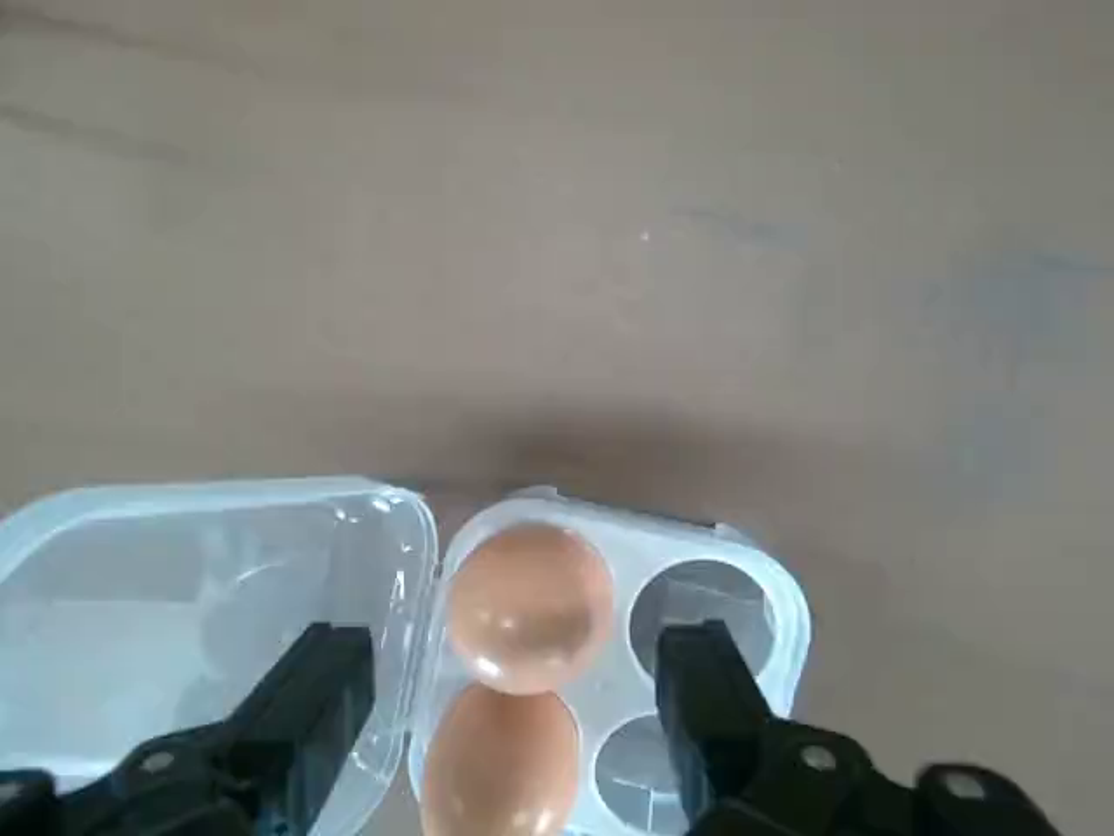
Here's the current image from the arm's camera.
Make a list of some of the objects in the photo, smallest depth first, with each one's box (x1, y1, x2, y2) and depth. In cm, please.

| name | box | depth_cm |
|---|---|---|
| brown egg | [447, 524, 613, 695] | 16.6 |
| brown egg | [421, 684, 580, 836] | 17.7 |
| clear plastic egg carton | [409, 488, 811, 836] | 21.3 |

